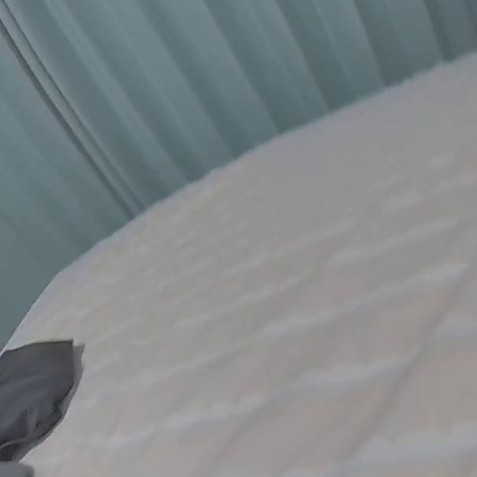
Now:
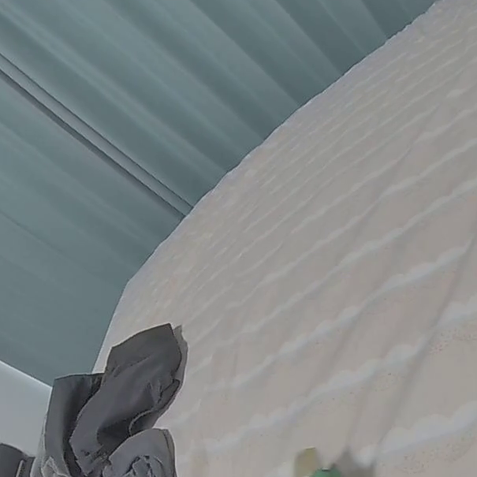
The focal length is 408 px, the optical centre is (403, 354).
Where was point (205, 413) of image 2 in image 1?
[72, 469]
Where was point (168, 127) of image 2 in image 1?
[141, 120]
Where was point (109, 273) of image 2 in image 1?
[45, 254]
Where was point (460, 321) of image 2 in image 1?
[380, 462]
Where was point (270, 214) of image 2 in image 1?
[208, 244]
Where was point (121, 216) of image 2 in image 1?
[70, 199]
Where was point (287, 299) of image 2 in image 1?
[191, 357]
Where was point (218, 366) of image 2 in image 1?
[101, 412]
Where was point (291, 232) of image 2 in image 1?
[221, 273]
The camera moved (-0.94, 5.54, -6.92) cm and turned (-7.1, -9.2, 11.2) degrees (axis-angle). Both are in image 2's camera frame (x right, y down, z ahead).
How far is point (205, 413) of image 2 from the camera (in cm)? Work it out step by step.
Match in image 1: (72, 469)
Lens distortion: too large to triangulate
Depth: about 47.6 cm
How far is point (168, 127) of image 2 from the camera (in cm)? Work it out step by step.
Match in image 1: (141, 120)
Lens distortion: too large to triangulate
Depth: about 126.4 cm
